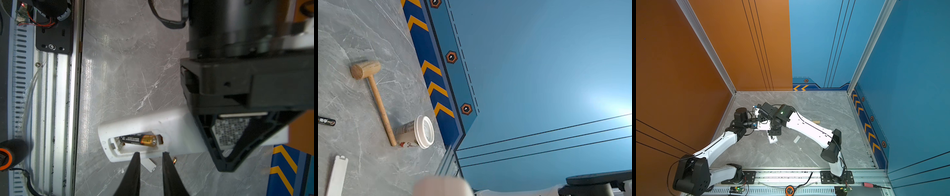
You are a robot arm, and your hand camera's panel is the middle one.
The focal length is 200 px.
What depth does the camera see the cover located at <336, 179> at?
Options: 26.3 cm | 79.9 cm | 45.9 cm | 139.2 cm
26.3 cm
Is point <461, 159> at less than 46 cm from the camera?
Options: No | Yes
No
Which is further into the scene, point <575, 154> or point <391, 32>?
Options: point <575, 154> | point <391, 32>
point <575, 154>
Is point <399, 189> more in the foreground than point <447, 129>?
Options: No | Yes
Yes
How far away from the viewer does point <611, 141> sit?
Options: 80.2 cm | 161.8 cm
80.2 cm
